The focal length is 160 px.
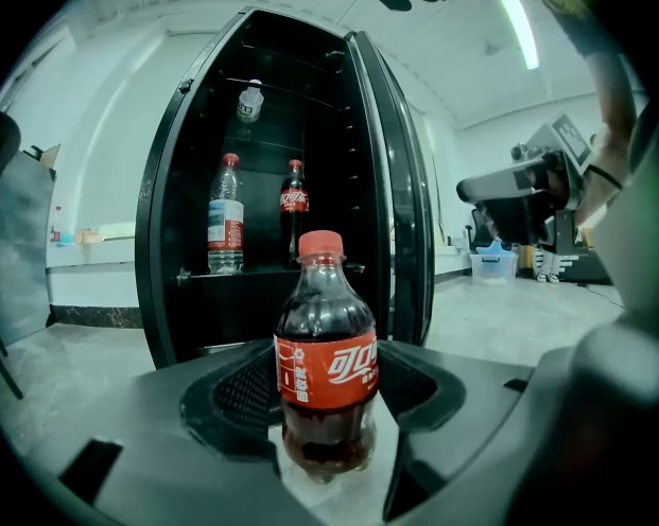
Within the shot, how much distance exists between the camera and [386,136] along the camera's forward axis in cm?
25.1

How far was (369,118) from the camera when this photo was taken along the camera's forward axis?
273 millimetres

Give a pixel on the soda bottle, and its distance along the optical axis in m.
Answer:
[327, 360], 0.062 m

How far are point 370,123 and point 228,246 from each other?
37.9 cm

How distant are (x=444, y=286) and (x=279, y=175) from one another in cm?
153.4

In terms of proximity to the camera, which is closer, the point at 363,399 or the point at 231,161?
the point at 363,399

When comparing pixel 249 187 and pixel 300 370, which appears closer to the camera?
pixel 300 370

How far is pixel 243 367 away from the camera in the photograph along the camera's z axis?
2.31 inches

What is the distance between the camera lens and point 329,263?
3.41 inches

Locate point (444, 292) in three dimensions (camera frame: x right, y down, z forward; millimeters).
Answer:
(881, 225, 1075)

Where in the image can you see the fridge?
(177, 190)

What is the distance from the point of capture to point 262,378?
0.237 ft

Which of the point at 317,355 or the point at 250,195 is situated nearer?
the point at 317,355

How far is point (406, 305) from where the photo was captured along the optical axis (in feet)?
0.828

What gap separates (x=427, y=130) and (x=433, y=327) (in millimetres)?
2888

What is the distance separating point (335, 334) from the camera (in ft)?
0.215

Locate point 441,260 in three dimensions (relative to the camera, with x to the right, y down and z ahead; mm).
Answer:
(1159, -25, 1460)

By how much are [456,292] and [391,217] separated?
1.192 m

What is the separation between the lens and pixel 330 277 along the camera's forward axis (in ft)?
0.278
